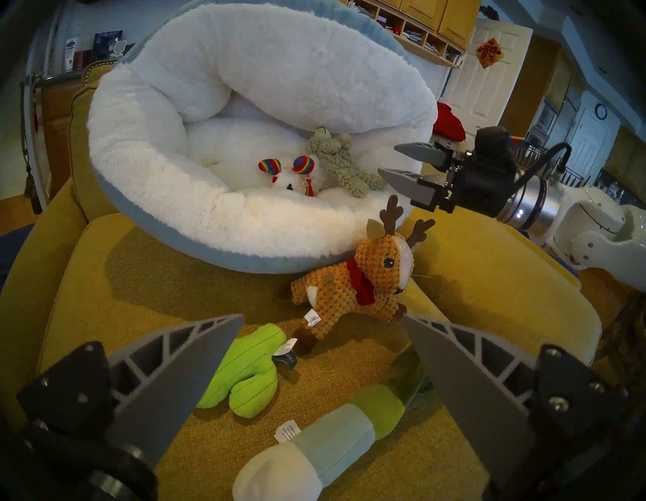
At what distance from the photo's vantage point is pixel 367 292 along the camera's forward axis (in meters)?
0.281

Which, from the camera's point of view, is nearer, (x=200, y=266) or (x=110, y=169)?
(x=110, y=169)

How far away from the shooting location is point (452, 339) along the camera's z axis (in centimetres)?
7.8

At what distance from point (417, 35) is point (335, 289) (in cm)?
245.9

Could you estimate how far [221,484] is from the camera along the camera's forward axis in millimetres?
155

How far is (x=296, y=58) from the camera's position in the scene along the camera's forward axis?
265 millimetres

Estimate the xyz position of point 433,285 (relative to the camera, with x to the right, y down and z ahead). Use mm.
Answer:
(217, 66, 468)

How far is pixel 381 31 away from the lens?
282 millimetres

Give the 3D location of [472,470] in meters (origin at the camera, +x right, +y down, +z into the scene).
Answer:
(0.149, 0.217, 0.191)

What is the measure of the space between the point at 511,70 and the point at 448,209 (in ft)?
8.733

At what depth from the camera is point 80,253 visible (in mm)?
314

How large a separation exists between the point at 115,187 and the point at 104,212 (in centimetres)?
32.8

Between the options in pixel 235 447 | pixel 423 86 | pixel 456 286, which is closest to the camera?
pixel 235 447

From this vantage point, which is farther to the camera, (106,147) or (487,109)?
(487,109)

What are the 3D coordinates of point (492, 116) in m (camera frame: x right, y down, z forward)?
(1.618, -1.290, 2.050)

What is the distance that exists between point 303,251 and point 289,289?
0.077 meters

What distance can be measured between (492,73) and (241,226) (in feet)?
9.489

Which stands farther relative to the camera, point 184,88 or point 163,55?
point 184,88

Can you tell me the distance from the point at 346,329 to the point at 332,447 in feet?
0.488

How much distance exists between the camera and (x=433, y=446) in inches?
8.17

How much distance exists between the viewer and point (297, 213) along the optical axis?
0.929ft

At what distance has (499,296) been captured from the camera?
1.457 feet

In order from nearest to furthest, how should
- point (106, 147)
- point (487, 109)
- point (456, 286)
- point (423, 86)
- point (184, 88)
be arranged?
1. point (106, 147)
2. point (184, 88)
3. point (423, 86)
4. point (456, 286)
5. point (487, 109)
